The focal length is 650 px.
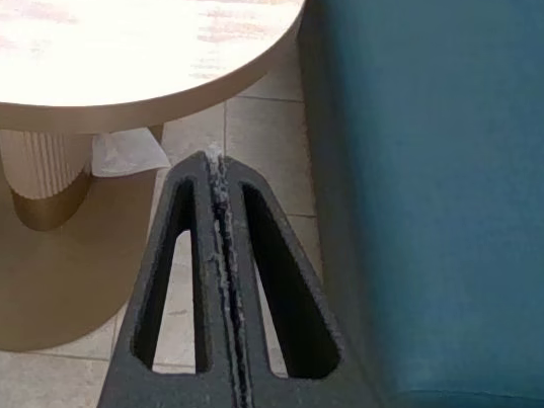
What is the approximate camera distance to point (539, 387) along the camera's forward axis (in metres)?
0.626

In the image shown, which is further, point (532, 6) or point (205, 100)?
point (532, 6)

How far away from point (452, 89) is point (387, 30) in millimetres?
130

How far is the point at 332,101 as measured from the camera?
911 mm

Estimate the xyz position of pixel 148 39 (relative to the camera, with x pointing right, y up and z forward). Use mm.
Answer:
(-70, 92, 361)

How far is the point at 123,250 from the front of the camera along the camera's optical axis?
1.140 meters

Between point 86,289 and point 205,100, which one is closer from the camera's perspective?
point 205,100

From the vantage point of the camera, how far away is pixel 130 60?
348 mm

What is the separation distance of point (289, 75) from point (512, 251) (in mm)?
899

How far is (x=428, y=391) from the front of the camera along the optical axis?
0.614m

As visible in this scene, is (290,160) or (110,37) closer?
(110,37)

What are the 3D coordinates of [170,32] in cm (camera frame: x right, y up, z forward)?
(-5.9, 9.7, 36.7)

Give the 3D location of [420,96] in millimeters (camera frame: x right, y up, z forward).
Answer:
(174, 131, 841)

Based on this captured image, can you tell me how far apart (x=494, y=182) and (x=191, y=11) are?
47.8 centimetres

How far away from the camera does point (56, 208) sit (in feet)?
3.673

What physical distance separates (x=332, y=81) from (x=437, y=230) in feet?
1.005

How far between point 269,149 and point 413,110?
564mm

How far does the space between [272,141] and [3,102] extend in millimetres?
1073

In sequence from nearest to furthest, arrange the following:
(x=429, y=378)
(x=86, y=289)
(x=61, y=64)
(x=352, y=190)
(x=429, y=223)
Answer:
(x=61, y=64)
(x=429, y=378)
(x=429, y=223)
(x=352, y=190)
(x=86, y=289)

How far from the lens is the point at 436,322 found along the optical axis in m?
0.629

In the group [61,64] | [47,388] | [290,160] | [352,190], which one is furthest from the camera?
[290,160]

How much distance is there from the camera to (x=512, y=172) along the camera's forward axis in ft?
2.534

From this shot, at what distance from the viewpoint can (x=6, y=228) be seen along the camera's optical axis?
1.126 m
